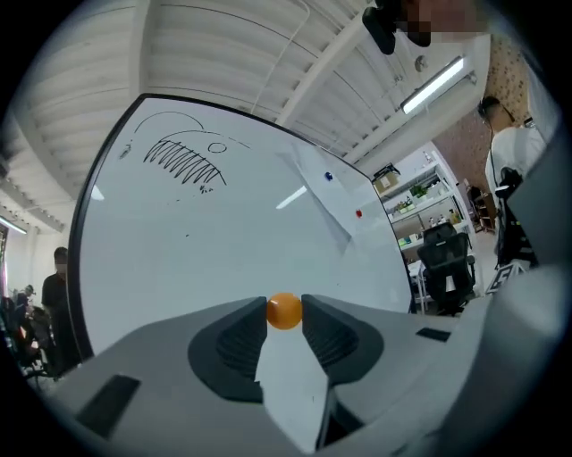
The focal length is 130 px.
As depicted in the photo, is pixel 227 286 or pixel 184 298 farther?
pixel 227 286

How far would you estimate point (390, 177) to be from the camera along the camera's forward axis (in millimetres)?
1847

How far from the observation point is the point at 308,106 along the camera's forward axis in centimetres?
134.3

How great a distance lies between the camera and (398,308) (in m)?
0.442

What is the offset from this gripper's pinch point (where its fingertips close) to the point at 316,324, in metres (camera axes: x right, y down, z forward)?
(0.013, 0.014, -0.030)

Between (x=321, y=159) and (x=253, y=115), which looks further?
(x=321, y=159)

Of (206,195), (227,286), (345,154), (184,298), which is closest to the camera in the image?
(184,298)

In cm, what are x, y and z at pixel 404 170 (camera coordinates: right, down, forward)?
(238.7, -113.7, 211.6)

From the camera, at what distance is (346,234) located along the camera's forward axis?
35.3 cm

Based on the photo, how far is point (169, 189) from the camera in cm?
14.9

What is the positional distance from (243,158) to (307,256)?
229 mm

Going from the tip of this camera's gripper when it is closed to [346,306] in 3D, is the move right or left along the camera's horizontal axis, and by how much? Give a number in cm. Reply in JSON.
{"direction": "right", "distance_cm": 2.9}

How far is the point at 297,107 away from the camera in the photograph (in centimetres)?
120.1

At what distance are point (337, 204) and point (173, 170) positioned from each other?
15.30 inches

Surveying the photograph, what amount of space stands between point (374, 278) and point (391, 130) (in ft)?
9.785

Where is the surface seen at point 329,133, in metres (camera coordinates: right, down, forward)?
(0.682, -1.497, 1.859)

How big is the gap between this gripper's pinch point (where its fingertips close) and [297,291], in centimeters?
10.7

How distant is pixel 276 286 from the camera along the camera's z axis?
18.9 centimetres

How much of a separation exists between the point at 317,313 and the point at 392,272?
0.655m

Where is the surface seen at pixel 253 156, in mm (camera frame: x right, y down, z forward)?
(-70, -149, 264)

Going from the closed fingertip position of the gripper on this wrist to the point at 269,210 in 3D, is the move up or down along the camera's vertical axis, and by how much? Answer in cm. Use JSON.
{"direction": "up", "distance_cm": 8.3}

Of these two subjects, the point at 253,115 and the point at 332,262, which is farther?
the point at 253,115

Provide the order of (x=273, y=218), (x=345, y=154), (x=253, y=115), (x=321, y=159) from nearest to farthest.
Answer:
(x=273, y=218), (x=253, y=115), (x=321, y=159), (x=345, y=154)

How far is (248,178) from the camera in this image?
0.770 feet

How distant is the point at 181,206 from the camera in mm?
153

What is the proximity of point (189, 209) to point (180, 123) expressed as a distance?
20.3 centimetres

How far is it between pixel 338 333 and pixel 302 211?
24.0cm
